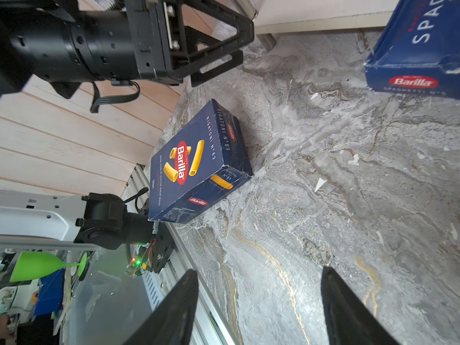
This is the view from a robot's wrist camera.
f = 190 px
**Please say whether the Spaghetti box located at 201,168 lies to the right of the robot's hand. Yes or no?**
no

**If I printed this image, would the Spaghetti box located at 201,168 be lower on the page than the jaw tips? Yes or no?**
No.

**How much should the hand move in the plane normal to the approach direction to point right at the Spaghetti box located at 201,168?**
Shift 8.2 centimetres left and 4.6 centimetres down.

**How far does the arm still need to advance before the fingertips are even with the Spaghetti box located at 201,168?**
Around 20.7 centimetres forward.

